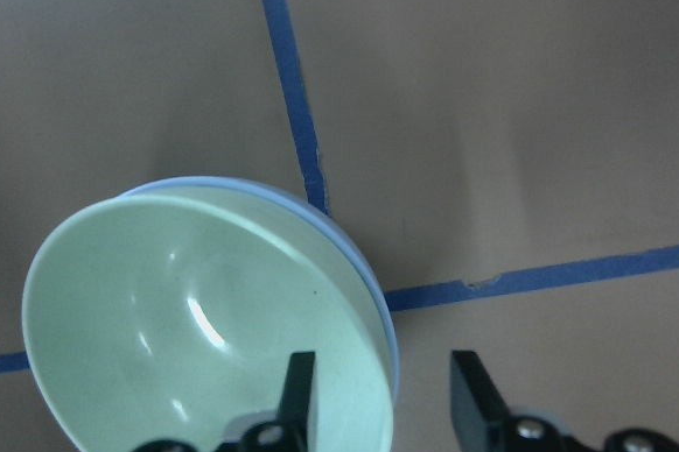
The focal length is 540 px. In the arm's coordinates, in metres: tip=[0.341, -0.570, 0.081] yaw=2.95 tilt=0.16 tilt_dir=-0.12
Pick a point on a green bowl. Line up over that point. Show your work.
Green bowl: at (173, 298)
Where the gripper would land: (388, 352)
Error right in the image ≈ -0.097 m
Error up in the image ≈ 0.003 m
Image right, in the arm's axes = (cos(yaw), sin(yaw)) = (cos(2.95), sin(2.95)) = (-0.982, 0.190)
Image up, in the arm's axes = (-sin(yaw), cos(yaw)) = (-0.190, -0.982)
Move = error right * image right + error up * image up = -0.097 * (-0.982, 0.190) + 0.003 * (-0.190, -0.982) = (0.095, -0.021) m
Target = tip + move = (0.341, -0.570) + (0.095, -0.021) = (0.436, -0.591) m
Length of the move = sqrt(0.095^2 + (-0.021)^2) = 0.097 m
Lined up before the move (within 0.02 m)? 0.097 >= 0.02, so no
